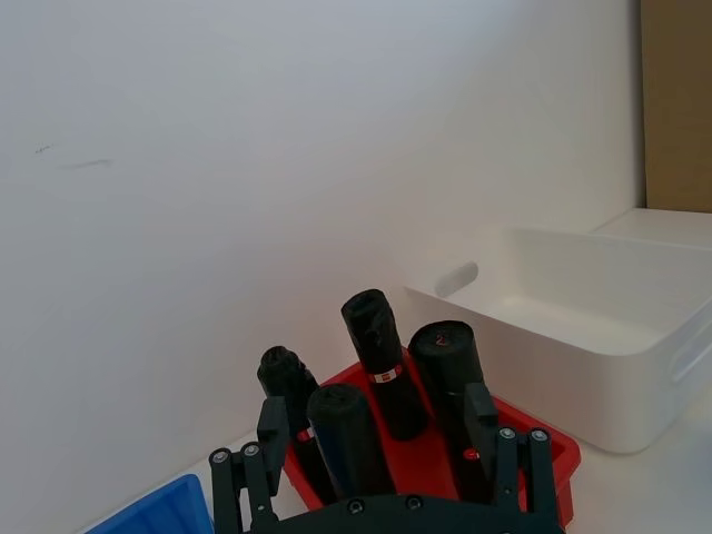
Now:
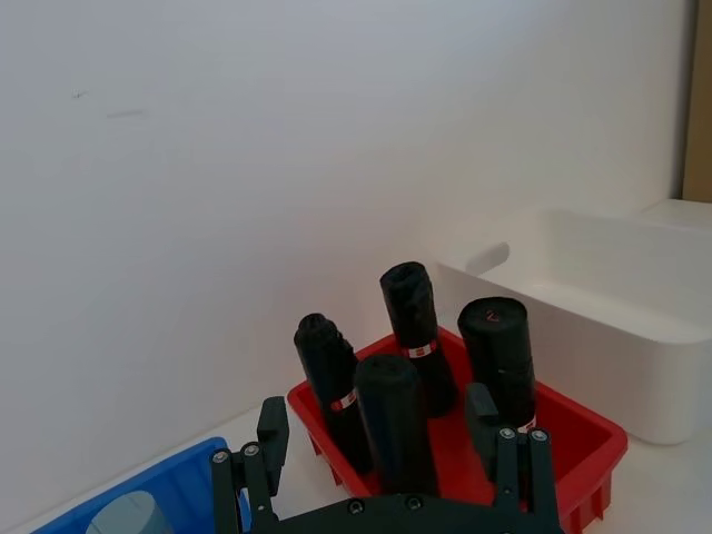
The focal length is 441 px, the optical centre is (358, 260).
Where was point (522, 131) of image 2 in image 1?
[481, 154]
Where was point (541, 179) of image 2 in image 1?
[505, 198]
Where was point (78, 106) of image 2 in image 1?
[41, 160]
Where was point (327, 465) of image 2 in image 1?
[303, 495]
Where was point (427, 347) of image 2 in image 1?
[392, 372]
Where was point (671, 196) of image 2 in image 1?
[637, 205]
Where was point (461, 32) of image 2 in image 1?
[413, 65]
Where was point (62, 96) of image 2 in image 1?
[26, 151]
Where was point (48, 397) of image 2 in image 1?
[22, 445]
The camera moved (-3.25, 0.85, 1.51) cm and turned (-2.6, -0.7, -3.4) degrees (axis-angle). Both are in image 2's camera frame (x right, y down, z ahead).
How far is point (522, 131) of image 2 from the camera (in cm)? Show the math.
Match in image 1: (481, 154)
Lens distortion: small
Corrected for the turn = (481, 154) rotated by (2.6, 0.7, 3.4) degrees = (495, 140)
Parallax in x = 495 - 522 = -27 px
Pixels from centre = 495 - 358 = 137 px
Depth = (focal length · move right - pixels from centre · move ahead) / parallax = (441 · (-3.25) - 137 · 1.51) / (-27) = (-1433.25 - 206.87) / (-27) = -1640.12 / (-27) = 60.7 cm
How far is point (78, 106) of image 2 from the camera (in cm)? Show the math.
Match in image 1: (41, 160)
Lens distortion: small
Corrected for the turn = (41, 160) rotated by (2.6, 0.7, 3.4) degrees = (52, 121)
Parallax in x = 52 - 78 = -26 px
Pixels from centre = 52 - 358 = -306 px
Depth = (focal length · move right - pixels from centre · move ahead) / parallax = (441 · (-3.25) - (-306) · 1.51) / (-26) = (-1433.25 - (-462.06)) / (-26) = -971.19 / (-26) = 37.4 cm
